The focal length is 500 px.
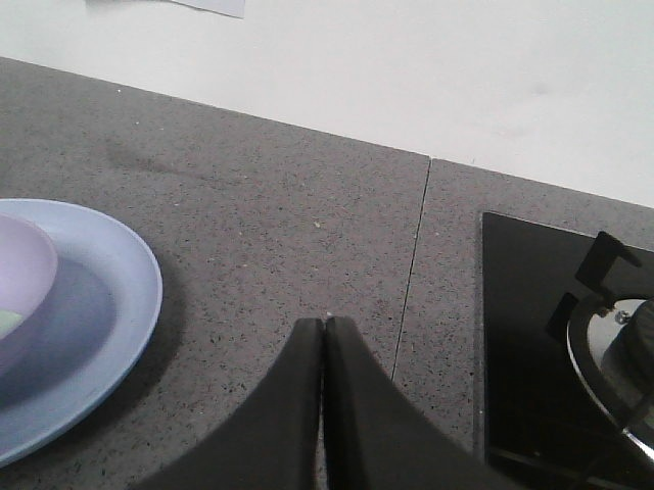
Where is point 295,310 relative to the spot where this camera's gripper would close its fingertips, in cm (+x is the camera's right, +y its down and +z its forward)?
(-2.3, 3.1, 25.7)

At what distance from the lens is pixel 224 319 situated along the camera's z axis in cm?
36.2

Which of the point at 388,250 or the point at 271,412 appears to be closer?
the point at 271,412

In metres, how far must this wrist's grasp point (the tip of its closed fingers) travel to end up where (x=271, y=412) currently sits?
0.04

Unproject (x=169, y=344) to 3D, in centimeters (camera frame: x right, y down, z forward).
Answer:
(-10.4, 7.7, 33.8)

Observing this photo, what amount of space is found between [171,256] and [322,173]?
0.657ft

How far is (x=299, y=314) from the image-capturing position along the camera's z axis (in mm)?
375

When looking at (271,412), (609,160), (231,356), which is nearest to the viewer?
(271,412)

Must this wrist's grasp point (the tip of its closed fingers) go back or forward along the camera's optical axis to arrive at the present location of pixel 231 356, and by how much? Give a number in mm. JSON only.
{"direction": "forward", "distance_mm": 216}

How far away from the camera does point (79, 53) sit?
64.3 centimetres

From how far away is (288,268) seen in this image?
41.5 cm

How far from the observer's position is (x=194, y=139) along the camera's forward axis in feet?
1.85

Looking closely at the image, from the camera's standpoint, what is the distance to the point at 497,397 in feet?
1.09

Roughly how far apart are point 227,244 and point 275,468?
0.38 meters

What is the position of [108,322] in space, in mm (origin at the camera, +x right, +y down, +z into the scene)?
(-143, 62, 336)

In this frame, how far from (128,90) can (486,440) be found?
571 mm

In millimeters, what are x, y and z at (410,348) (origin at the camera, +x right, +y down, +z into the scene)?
(61, 86, 363)

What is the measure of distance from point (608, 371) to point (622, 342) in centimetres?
2.8

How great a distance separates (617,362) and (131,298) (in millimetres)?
340

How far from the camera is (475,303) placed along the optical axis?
16.17 inches

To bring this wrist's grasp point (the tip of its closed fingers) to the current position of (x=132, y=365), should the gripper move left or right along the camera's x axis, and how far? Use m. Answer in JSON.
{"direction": "left", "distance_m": 0.110}

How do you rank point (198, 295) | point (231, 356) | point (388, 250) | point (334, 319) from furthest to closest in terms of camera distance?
point (388, 250), point (198, 295), point (231, 356), point (334, 319)

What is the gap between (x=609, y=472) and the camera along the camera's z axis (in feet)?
0.98

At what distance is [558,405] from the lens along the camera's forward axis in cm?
33.1

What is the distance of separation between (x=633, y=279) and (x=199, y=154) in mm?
421

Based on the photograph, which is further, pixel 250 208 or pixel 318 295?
pixel 250 208

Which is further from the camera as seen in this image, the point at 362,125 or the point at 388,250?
the point at 362,125
